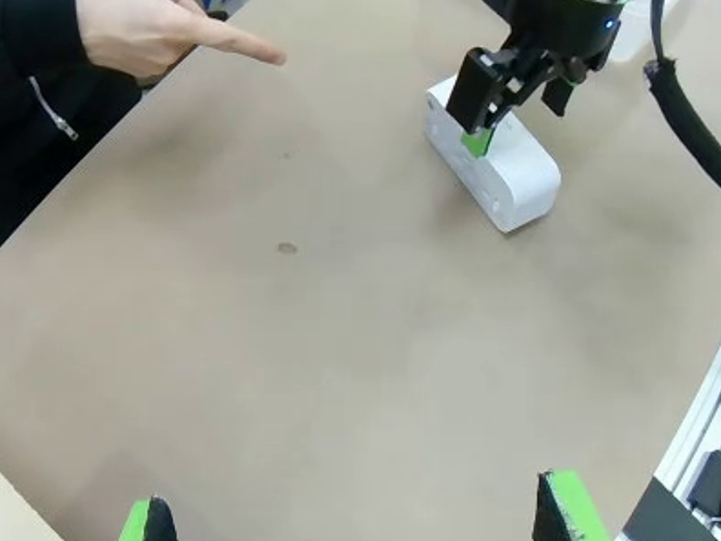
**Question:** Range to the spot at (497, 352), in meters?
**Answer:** 0.518 meters

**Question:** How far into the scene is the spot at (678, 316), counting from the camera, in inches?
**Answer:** 20.6 inches

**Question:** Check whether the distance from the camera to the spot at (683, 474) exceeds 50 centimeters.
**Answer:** yes

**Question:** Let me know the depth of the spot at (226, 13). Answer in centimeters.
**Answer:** 201.0 centimeters

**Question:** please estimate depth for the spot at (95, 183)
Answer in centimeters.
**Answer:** 61.1 centimeters

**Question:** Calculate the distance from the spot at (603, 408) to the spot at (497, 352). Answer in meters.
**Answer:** 0.098 meters

